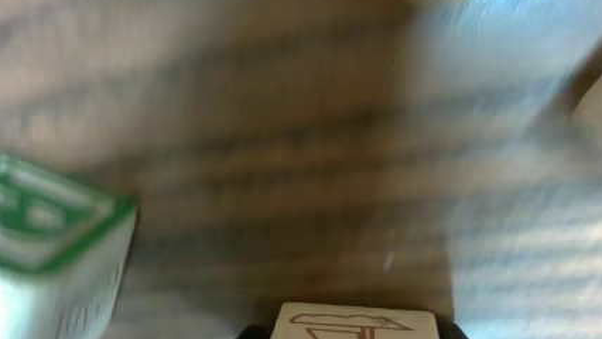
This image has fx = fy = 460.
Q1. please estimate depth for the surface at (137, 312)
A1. 0.101 metres

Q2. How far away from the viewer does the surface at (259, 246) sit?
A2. 0.092 metres

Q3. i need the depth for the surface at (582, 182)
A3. 0.079 metres

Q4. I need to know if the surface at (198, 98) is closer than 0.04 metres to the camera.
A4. nope

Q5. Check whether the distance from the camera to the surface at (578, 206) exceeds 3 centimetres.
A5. yep

